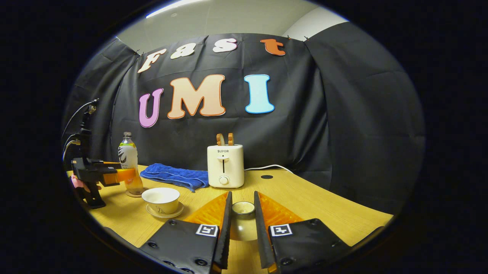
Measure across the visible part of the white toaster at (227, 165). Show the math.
Physical size ≈ 13.4 cm
Endpoints: (207, 167), (243, 165)
Size in the image = √((243 − 207)² + (167 − 165)²) = 36 px
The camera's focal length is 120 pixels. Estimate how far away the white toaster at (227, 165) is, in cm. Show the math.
Depth = focal length × physical size / size in the image = 120 × 13.4 / 36 = 44.7 cm
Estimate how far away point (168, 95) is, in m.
0.731
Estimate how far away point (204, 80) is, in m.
0.742
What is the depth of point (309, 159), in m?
0.698
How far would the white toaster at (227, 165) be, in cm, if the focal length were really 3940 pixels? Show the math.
Depth = focal length × physical size / size in the image = 3940 × 13.4 / 36 = 1466.6 cm
